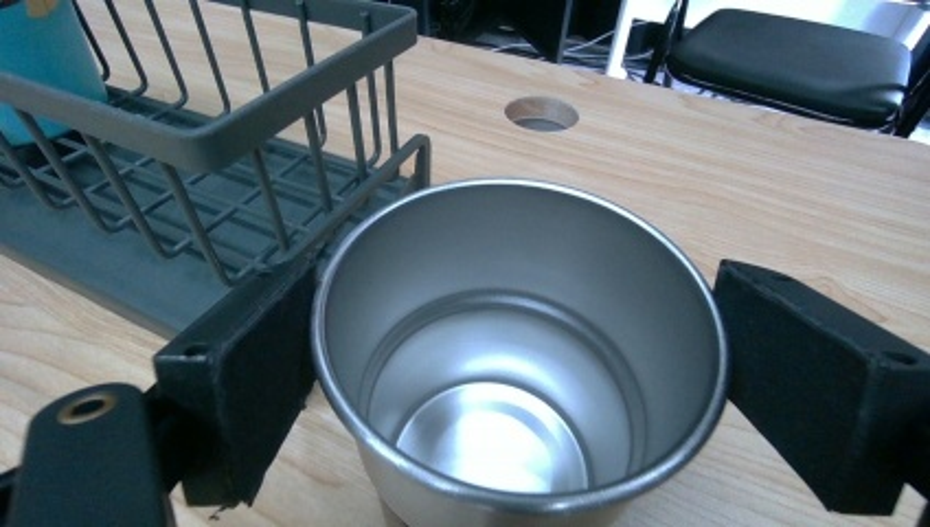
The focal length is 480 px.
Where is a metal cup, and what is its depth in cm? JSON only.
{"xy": [520, 345], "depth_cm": 13.6}
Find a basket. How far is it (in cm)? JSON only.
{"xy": [183, 200], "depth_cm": 11.6}
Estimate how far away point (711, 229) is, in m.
0.24
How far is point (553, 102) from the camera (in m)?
0.34
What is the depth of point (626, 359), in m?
0.11
